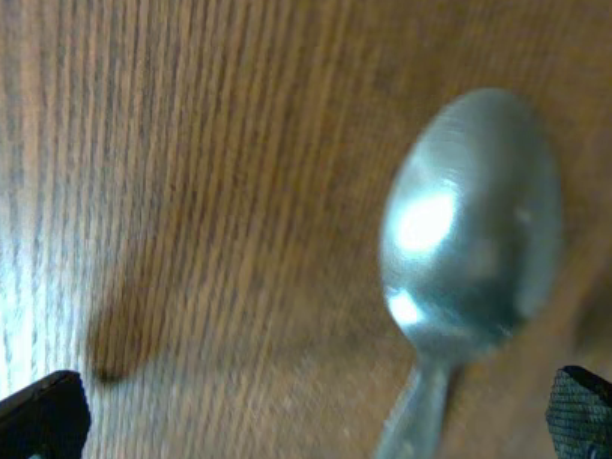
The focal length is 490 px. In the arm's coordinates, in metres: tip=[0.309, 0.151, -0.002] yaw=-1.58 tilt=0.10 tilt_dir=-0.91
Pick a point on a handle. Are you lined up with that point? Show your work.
Handle: at (412, 431)
Going straight down, the gripper lands at: (314, 367)
Error right in the picture ≈ 0.022 m
Error up in the picture ≈ -0.019 m
Picture right, in the arm's axes = (cos(yaw), sin(yaw)) = (cos(-1.58), sin(-1.58)) = (-0.009, -1.000)
Picture up, in the arm's axes = (-sin(yaw), cos(yaw)) = (1.000, -0.009)
Move = error right * picture right + error up * picture up = 0.022 * (-0.009, -1.000) + (-0.019) * (1.000, -0.009) = (-0.019, -0.022) m
Goal = tip + move = (0.309, 0.151) + (-0.019, -0.022) = (0.290, 0.129) m
Length of the move = sqrt((-0.019)^2 + (-0.022)^2) = 0.029 m
Lined up (within 0.02 m)? 0.029 >= 0.02, so no
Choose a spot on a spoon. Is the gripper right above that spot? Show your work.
Spoon: at (472, 235)
Going straight down, the gripper lands at: (314, 367)
Error right in the picture ≈ 0.028 m
Error up in the picture ≈ 0.033 m
Picture right, in the arm's axes = (cos(yaw), sin(yaw)) = (cos(-1.58), sin(-1.58)) = (-0.009, -1.000)
Picture up, in the arm's axes = (-sin(yaw), cos(yaw)) = (1.000, -0.009)
Move = error right * picture right + error up * picture up = 0.028 * (-0.009, -1.000) + 0.033 * (1.000, -0.009) = (0.033, -0.028) m
Goal = tip + move = (0.309, 0.151) + (0.033, -0.028) = (0.342, 0.123) m
Length of the move = sqrt(0.033^2 + (-0.028)^2) = 0.043 m
Lined up (within 0.02 m)? 0.043 >= 0.02, so no
